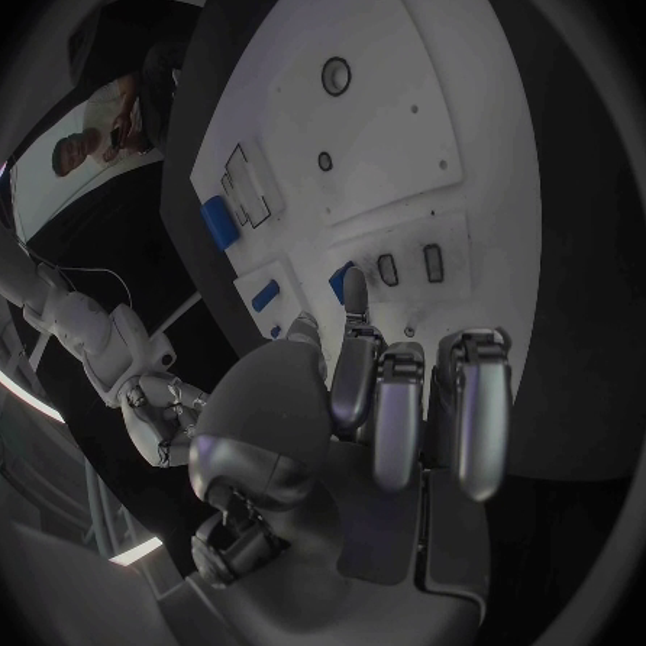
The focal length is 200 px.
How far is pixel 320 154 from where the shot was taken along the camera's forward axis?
0.409 ft

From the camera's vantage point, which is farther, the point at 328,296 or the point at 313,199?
the point at 328,296

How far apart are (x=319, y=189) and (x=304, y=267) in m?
0.08

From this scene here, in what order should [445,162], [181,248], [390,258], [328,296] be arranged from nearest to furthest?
[445,162], [390,258], [328,296], [181,248]

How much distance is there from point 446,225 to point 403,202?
0.105ft

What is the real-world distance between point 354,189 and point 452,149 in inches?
2.69

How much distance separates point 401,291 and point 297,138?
0.13 meters

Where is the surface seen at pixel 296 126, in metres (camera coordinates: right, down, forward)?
(-0.020, -0.122, 0.124)

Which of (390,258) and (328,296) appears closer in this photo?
(390,258)

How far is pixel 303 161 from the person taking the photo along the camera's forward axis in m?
0.14

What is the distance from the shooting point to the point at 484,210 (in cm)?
9.2

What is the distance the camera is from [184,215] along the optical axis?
0.34 m

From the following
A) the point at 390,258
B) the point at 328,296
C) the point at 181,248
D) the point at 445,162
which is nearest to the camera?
the point at 445,162

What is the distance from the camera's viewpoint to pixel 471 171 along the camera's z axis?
86 mm

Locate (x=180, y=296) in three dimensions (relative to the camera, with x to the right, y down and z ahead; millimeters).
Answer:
(-959, -148, 1120)

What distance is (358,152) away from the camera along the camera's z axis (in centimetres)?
11.1

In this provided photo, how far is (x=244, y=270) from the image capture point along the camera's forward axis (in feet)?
0.92

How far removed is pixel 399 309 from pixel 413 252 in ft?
0.16

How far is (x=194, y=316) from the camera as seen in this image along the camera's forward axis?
1154 millimetres

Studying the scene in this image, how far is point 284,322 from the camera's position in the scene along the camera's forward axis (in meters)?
0.26

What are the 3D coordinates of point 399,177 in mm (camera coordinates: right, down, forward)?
(48, -73, 106)

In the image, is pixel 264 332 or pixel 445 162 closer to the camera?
pixel 445 162

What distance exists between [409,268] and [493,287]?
6.5 cm
